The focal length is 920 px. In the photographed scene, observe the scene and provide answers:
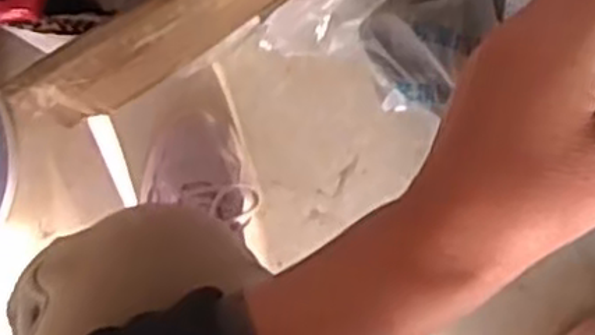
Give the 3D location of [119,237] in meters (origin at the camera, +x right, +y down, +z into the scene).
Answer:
(-0.085, 0.034, 0.437)

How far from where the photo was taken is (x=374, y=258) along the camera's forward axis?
0.33 meters

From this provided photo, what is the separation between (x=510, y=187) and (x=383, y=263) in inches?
1.98

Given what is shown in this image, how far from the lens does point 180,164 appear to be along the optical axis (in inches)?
32.70

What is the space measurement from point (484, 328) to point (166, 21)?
0.51 m

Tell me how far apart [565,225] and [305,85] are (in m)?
0.60

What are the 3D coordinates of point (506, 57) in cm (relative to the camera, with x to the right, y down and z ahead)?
(7.6, -4.0, 34.0)

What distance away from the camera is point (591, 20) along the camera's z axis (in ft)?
1.07

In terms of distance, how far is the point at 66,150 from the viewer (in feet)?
2.92

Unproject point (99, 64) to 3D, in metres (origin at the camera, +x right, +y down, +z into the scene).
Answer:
(-0.118, -0.061, 0.535)

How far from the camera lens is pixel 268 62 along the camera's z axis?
0.90 meters

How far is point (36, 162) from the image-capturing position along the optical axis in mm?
883

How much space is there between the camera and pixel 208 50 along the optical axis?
0.66 meters

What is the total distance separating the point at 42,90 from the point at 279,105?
0.41m

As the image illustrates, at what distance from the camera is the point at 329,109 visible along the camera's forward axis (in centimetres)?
91.9

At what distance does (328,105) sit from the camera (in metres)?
0.92
